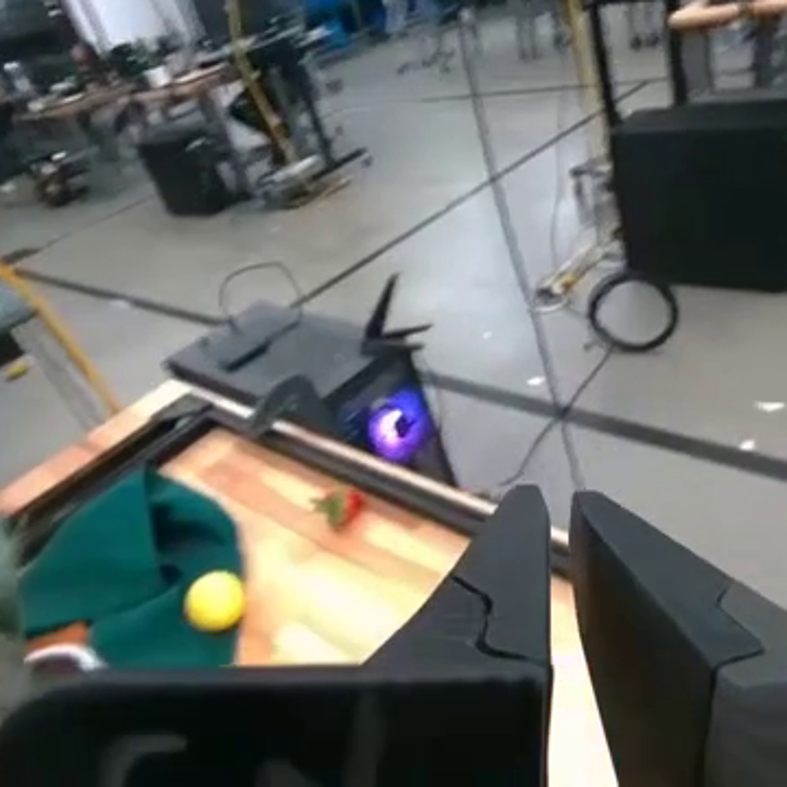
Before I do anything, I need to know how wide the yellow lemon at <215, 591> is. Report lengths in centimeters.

Approx. 4 cm.

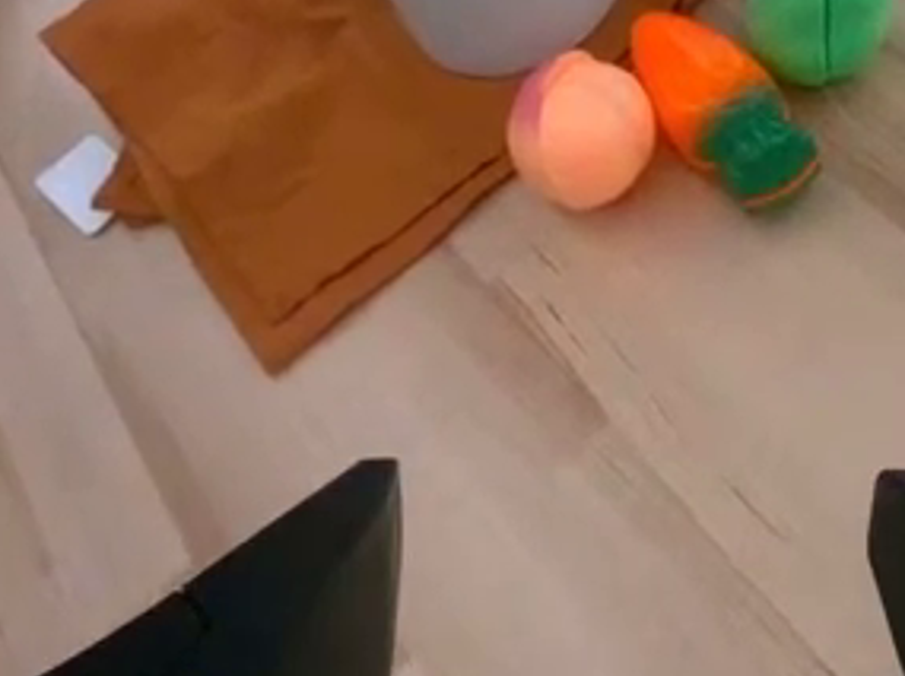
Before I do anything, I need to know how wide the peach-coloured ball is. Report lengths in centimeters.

Approx. 5 cm.

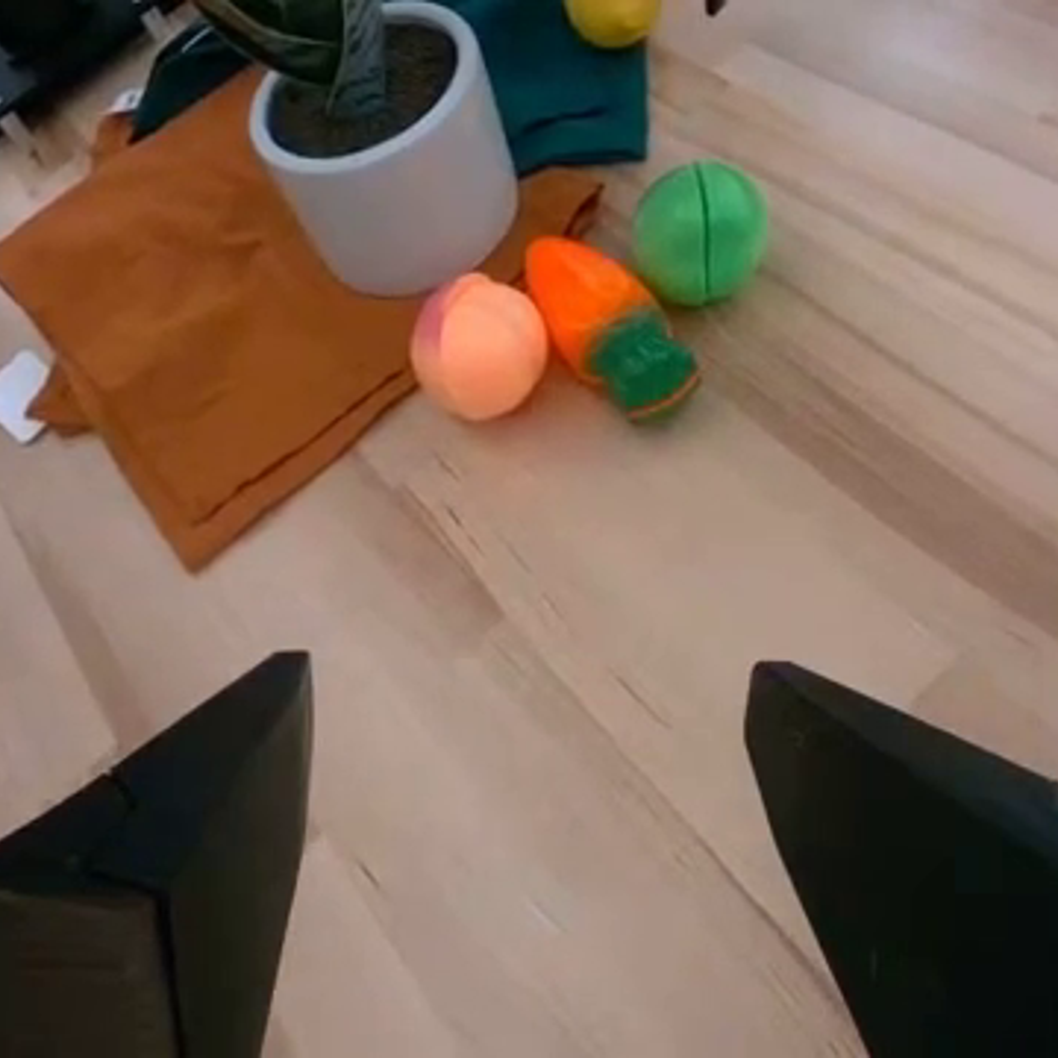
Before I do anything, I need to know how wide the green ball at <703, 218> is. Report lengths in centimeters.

Approx. 5 cm.

